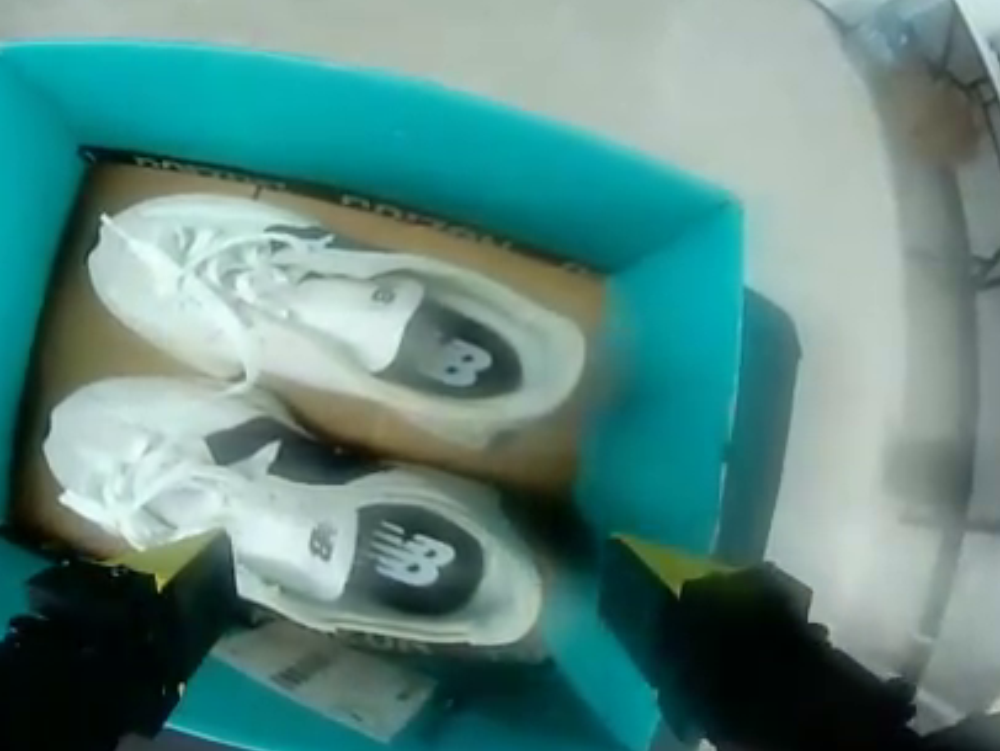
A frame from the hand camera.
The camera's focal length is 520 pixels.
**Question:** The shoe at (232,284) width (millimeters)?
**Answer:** It measures about 72 mm.

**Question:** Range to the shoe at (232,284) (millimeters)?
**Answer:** Close to 235 mm.

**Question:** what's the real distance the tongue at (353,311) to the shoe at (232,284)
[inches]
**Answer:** 2.4 in or so.

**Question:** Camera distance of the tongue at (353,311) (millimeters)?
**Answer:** Roughly 235 mm from the viewpoint.

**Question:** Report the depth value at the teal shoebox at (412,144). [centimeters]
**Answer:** About 24.0 cm from the camera.

